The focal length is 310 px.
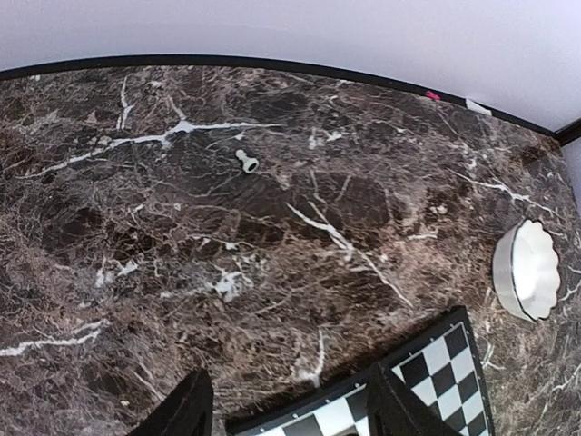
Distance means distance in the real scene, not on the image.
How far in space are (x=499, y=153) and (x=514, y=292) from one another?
0.770 feet

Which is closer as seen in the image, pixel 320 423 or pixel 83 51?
pixel 320 423

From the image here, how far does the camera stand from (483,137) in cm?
40.6

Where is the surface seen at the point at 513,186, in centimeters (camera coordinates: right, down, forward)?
(36.5, -5.1, 39.8)

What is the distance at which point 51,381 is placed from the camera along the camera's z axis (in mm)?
205

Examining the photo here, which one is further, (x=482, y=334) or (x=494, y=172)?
(x=494, y=172)

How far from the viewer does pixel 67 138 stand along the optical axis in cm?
26.5

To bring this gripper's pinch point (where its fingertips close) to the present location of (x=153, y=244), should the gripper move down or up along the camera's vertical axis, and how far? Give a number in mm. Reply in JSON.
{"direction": "up", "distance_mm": 31}

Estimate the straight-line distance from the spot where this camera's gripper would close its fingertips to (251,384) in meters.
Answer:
0.19

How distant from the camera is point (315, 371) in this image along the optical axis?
0.871 ft

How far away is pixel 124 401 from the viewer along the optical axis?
220 millimetres

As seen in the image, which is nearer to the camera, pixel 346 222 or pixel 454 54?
pixel 346 222

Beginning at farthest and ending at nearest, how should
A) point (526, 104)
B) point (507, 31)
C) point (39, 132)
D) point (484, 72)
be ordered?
point (526, 104), point (484, 72), point (507, 31), point (39, 132)

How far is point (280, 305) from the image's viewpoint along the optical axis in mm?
275

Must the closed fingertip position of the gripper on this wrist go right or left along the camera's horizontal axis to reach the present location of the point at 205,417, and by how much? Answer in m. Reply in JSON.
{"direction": "left", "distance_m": 0.023}

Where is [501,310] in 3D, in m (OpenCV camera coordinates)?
(0.293, 0.122, 0.334)

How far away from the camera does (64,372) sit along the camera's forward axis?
21.1 centimetres

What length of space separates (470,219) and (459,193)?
0.119 ft

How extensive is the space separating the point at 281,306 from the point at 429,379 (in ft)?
0.58

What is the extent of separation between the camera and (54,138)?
26.1 cm

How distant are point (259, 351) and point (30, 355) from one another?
0.22 metres

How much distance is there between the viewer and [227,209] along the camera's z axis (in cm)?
28.7

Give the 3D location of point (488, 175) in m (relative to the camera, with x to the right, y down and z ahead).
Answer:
(0.302, -0.064, 0.386)

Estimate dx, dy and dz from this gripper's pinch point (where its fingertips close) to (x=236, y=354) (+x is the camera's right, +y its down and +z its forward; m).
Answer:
(-0.043, 0.065, 0.162)

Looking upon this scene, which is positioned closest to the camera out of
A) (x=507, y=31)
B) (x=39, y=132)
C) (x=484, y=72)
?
(x=39, y=132)

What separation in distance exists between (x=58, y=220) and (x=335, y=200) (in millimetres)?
278

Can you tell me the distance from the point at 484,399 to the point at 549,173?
1.456 ft
